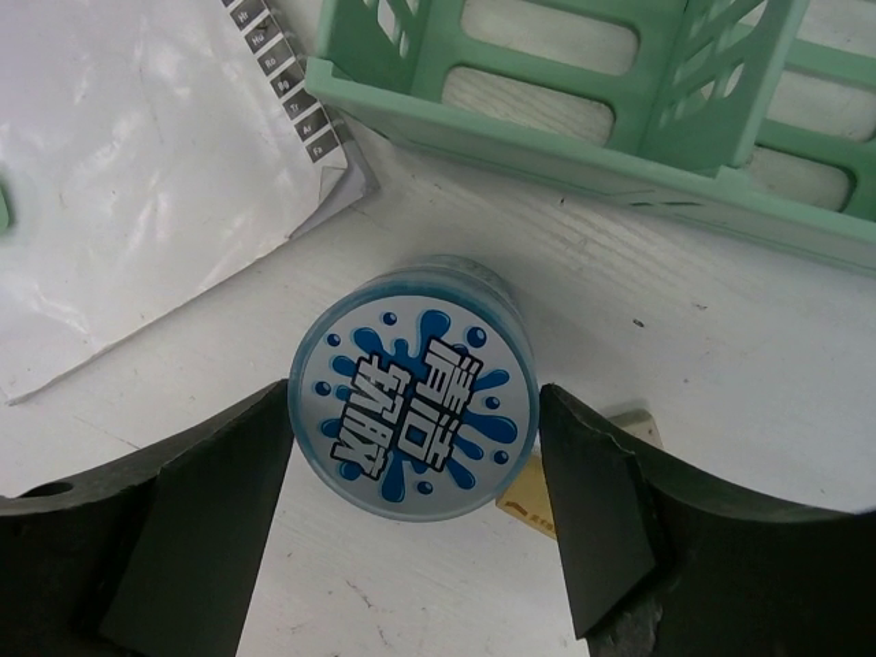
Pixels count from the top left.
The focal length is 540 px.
The small blue-and-white round can is located two centimetres from the end effector's fingertips.
